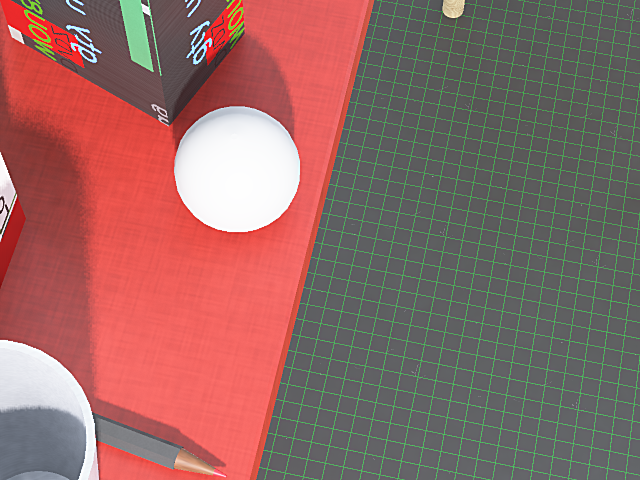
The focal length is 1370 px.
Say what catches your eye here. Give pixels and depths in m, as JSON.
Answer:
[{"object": "ball", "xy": [237, 169], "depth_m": 0.589}]

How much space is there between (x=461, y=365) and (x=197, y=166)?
3.423 ft

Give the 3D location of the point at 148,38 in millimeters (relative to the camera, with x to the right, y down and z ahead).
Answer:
(-75, -88, 599)

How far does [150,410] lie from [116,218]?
9.7cm

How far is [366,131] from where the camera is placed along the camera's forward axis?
174.3 cm

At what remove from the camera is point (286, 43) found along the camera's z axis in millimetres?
684

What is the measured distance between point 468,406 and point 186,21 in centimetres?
102.8

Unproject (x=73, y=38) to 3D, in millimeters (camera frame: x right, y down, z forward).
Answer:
(-116, -95, 643)

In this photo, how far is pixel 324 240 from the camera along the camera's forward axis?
167.2 centimetres

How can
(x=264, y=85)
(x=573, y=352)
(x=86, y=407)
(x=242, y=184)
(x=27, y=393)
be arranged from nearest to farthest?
(x=86, y=407)
(x=27, y=393)
(x=242, y=184)
(x=264, y=85)
(x=573, y=352)

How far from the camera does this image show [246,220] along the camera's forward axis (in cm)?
60.2

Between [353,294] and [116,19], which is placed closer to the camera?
[116,19]

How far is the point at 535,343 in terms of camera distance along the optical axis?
5.289ft

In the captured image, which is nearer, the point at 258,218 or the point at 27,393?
the point at 27,393

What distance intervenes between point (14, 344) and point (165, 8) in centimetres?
17.6

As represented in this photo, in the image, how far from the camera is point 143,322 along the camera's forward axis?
2.015 ft

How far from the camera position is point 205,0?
623 mm

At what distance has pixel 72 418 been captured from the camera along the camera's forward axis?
509 millimetres
